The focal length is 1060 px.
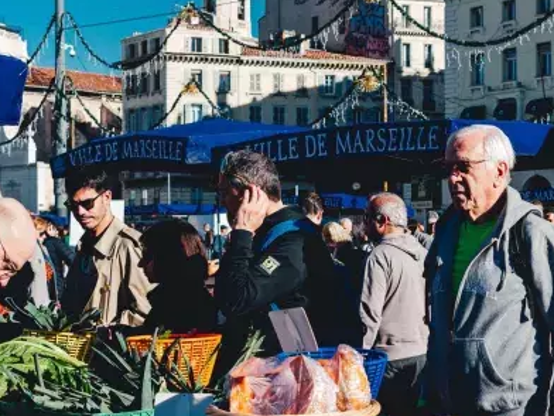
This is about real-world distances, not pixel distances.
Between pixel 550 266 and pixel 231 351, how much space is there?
4.54 feet

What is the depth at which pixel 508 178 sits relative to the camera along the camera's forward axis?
3383 mm

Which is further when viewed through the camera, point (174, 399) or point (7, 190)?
point (7, 190)

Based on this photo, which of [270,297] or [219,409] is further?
[270,297]

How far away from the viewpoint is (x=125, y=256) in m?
5.32

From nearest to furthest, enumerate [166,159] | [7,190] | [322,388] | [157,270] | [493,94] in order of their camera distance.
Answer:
[322,388] → [157,270] → [166,159] → [493,94] → [7,190]

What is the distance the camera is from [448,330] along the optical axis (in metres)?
3.45

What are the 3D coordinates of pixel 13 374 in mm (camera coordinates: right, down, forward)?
(-904, 573, 3757)

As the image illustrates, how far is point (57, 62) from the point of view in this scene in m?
14.2

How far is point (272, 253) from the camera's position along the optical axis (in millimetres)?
3913

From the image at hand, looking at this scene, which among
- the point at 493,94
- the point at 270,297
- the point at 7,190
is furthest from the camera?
the point at 7,190

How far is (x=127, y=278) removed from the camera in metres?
5.32

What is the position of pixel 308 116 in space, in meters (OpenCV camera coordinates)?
(1.97, -5.61, 65.69)

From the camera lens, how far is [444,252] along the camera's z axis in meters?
3.55

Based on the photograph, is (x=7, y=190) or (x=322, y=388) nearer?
(x=322, y=388)

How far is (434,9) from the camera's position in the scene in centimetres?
6566

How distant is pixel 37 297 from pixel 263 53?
2219 inches

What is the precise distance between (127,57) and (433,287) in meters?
71.0

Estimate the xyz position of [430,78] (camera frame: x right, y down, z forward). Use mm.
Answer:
(9130, -7721, 63075)

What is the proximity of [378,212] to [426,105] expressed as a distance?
191ft

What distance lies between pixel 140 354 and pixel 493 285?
53.0 inches

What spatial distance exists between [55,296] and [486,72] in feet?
133

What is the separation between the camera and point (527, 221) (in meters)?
3.30
